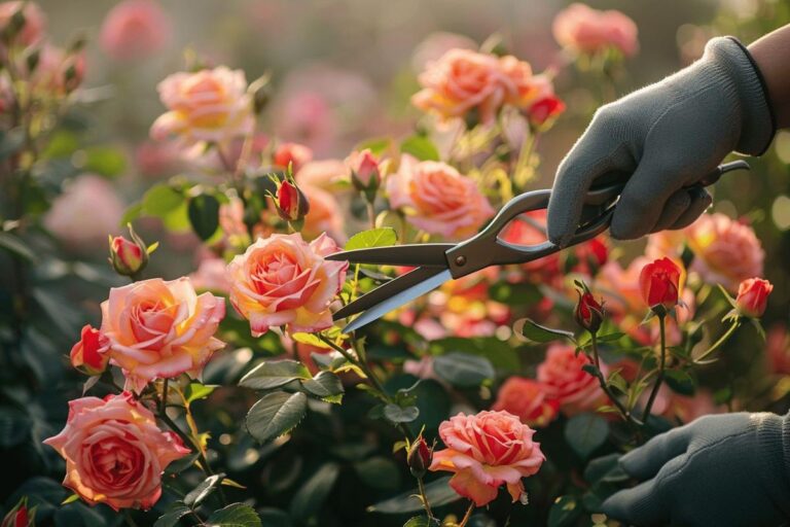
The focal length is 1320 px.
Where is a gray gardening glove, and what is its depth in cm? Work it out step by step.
Pixel: (666, 144)
Edges: (548, 233), (760, 74)
Size in pixels = √((760 − 548)² + (233 − 74)²) = 265 px
True size ≈ 16.6 cm
Depth = focal length × true size / size in pixels = 1320 × 16.6 / 265 = 82.7 cm
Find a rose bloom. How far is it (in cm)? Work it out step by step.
Pixel: (115, 452)
Edges: (66, 420), (160, 482)
Size in pixels = √((160 − 66)² + (482 − 420)²) = 113 px
True size ≈ 6.6 cm
Depth = focal length × true size / size in pixels = 1320 × 6.6 / 113 = 77.1 cm
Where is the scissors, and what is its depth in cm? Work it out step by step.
Pixel: (477, 250)
Edges: (332, 315), (743, 161)
Size in pixels = √((743 − 332)² + (315 − 161)²) = 439 px
True size ≈ 27.6 cm
Depth = focal length × true size / size in pixels = 1320 × 27.6 / 439 = 83.0 cm
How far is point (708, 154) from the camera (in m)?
0.822
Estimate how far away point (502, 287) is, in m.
1.036
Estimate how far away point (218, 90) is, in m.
0.966
